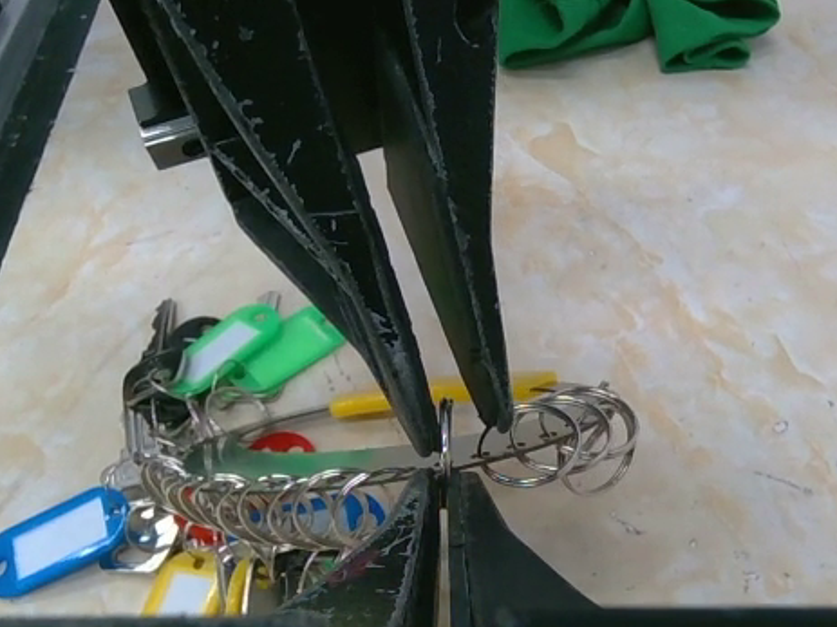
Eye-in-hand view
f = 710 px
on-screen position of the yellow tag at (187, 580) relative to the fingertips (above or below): below
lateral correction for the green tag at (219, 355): left
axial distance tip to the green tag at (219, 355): 92 mm
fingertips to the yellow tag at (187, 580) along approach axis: 11 mm
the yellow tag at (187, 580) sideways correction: left 80 mm
